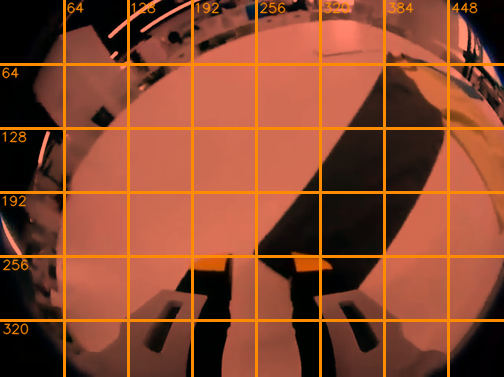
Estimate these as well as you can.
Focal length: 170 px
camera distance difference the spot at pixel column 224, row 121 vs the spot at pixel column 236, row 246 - 9.4cm
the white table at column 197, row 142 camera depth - 23.0cm
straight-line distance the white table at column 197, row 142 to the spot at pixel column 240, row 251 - 17.1cm
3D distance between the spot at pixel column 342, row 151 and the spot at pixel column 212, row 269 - 15.2cm
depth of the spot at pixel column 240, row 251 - 13.6cm
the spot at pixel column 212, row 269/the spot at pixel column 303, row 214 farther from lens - The spot at pixel column 303, row 214
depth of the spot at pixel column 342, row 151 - 15.1cm
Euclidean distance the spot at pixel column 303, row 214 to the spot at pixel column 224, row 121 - 17.8cm
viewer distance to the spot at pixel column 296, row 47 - 34.3cm
